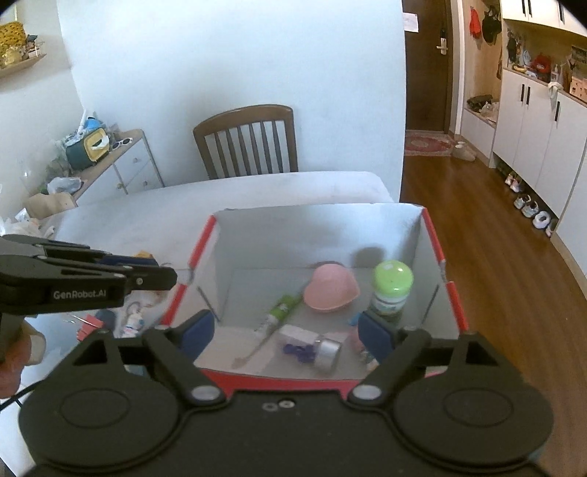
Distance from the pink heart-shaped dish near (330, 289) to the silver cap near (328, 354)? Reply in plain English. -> Approximately 10.1 cm.
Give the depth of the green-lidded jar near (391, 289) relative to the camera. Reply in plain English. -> Estimated at 26.6 cm.
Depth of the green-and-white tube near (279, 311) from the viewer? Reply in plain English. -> Around 33.9 cm.
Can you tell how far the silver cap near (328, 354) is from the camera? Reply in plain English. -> Roughly 26.6 cm.
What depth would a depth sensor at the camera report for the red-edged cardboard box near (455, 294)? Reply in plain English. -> 21.7 cm, roughly.
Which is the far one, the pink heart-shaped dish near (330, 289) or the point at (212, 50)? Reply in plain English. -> That's the point at (212, 50).
